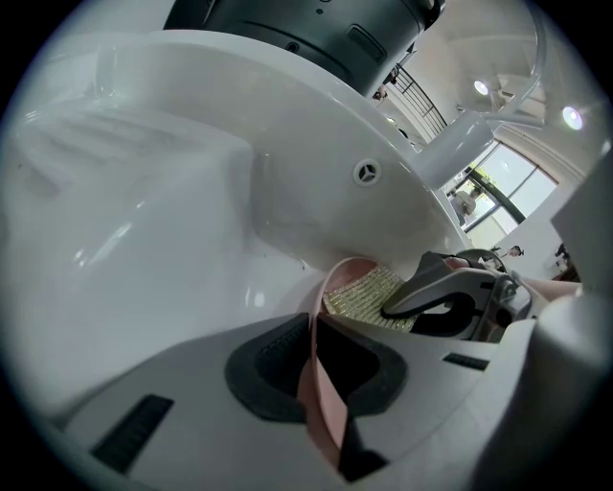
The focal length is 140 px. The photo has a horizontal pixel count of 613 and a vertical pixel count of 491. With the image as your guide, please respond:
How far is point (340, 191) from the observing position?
0.14 meters

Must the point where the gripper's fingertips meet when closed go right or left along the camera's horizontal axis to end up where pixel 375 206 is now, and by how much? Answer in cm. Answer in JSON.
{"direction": "right", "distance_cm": 6.6}

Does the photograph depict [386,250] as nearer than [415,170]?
No

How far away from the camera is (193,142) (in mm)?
64

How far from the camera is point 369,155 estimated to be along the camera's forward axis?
11.3cm

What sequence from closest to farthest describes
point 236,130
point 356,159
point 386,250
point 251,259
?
1. point 236,130
2. point 356,159
3. point 251,259
4. point 386,250

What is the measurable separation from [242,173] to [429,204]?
0.21 meters

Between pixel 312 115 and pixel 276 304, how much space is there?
168 millimetres

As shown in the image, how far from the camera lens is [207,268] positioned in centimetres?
8.5

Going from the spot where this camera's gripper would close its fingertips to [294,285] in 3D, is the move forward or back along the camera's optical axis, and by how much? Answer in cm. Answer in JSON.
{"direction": "forward", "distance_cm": 4.4}

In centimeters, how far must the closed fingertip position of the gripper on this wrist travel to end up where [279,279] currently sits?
5.6

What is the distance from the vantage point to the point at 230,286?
10.7cm

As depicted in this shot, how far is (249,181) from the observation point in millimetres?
111

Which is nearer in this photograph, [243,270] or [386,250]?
[243,270]

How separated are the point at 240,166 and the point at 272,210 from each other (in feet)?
0.17

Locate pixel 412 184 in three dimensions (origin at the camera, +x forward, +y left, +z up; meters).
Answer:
(0.131, -0.113, 0.064)

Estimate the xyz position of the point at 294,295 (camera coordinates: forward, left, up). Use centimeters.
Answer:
(14.8, 1.5, -5.6)

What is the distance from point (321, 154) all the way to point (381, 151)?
0.184 ft

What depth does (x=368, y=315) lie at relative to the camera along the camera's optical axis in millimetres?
131

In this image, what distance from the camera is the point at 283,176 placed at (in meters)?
0.12

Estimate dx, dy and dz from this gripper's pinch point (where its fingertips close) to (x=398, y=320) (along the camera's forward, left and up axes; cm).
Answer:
(1.5, -8.6, -2.7)

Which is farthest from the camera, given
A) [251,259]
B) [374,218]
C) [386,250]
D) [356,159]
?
[386,250]

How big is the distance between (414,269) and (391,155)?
210 millimetres

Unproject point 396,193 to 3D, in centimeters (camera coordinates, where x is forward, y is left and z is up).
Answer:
(13.7, -9.4, 5.4)

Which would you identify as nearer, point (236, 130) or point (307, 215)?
point (236, 130)

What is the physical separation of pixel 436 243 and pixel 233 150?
0.29 metres

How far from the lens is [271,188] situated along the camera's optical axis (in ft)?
0.41
